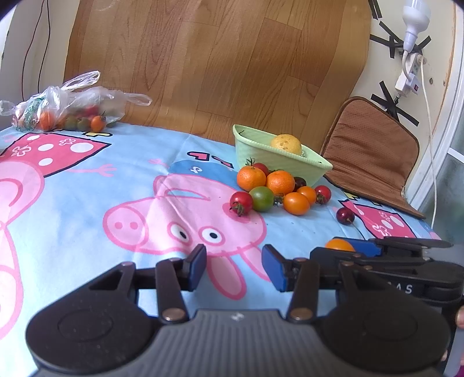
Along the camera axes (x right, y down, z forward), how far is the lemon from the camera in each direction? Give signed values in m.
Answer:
0.097, -0.115, 0.412
